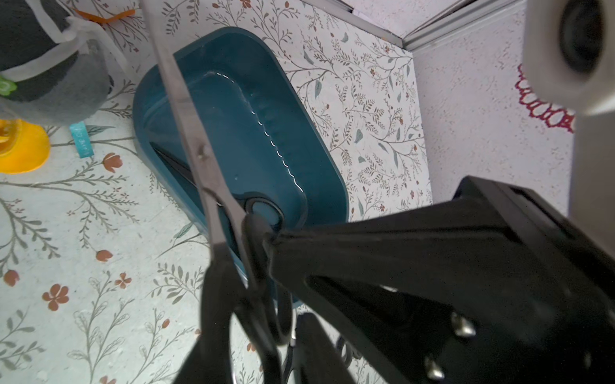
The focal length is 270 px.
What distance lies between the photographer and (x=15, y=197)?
16.0cm

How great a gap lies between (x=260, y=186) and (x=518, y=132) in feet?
1.988

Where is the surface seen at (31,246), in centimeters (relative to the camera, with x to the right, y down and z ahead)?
(-19.9, 3.8, 16.6)

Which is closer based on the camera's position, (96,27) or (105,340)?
(96,27)

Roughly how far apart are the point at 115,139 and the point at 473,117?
737 millimetres

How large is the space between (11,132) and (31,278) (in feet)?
0.321

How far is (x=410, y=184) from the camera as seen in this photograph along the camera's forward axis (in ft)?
1.865

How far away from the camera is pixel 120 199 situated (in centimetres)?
20.7

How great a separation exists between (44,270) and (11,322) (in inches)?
1.35

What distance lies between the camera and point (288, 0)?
0.358m

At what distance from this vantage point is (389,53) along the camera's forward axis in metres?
0.543

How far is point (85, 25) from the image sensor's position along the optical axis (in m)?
0.142

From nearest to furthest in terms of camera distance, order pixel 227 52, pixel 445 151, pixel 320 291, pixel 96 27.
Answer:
pixel 320 291 → pixel 96 27 → pixel 227 52 → pixel 445 151

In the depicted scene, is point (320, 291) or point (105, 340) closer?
point (320, 291)

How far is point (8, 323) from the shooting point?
15.7 centimetres

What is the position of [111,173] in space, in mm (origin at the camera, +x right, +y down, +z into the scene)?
(-166, -15, 203)

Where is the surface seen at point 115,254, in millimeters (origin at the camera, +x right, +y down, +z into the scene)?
(-161, 49, 203)

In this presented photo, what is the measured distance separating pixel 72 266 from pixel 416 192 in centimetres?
56.8

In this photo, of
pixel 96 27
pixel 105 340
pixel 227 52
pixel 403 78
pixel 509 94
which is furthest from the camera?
pixel 509 94

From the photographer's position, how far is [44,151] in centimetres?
16.7

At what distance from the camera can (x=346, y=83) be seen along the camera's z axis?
17.29 inches

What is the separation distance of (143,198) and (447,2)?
676 millimetres

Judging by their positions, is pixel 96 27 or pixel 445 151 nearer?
pixel 96 27
